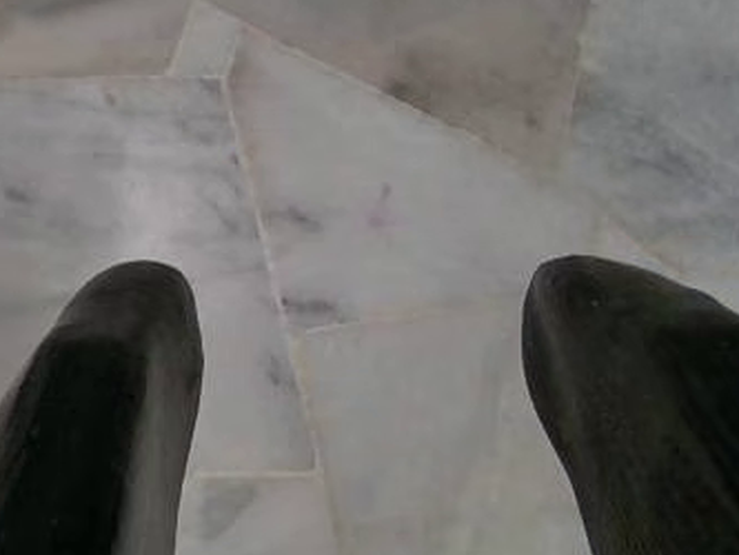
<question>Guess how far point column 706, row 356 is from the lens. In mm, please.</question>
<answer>I'd estimate 74 mm.</answer>
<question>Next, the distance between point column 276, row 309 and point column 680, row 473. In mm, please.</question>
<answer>Just about 628 mm.</answer>
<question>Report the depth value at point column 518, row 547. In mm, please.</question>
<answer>Looks like 673 mm.</answer>
